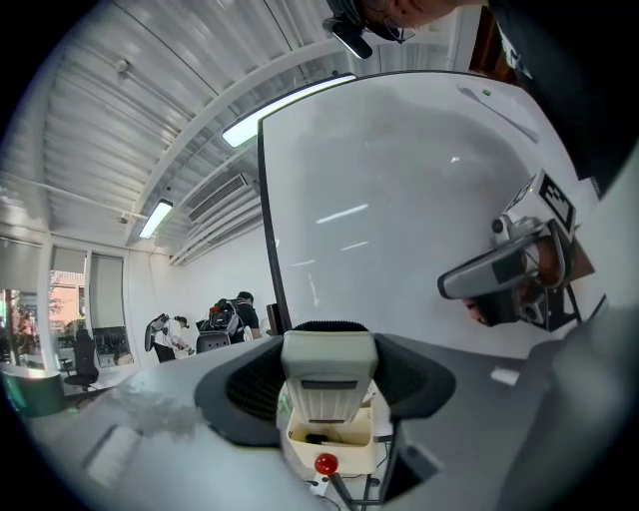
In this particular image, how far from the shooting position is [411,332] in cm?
21.6

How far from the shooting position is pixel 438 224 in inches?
8.70

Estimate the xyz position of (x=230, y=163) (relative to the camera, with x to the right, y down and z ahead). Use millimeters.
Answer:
(-1079, -1079, 1413)

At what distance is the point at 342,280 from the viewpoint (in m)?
0.253

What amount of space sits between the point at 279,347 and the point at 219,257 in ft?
9.759

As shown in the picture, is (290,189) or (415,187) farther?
(290,189)

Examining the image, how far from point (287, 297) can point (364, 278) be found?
0.469 feet

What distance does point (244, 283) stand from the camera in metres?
2.184

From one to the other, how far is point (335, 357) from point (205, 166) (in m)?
2.164

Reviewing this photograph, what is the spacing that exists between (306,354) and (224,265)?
2846 millimetres

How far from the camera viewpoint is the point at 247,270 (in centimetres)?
220.0

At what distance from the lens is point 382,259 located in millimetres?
241

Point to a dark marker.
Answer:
(321, 438)

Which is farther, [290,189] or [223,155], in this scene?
[223,155]

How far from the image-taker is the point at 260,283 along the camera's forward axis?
83.14 inches

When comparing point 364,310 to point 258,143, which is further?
point 258,143

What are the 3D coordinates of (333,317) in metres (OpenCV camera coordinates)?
(0.017, 0.106, 0.248)

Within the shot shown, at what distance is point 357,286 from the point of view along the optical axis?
0.246m
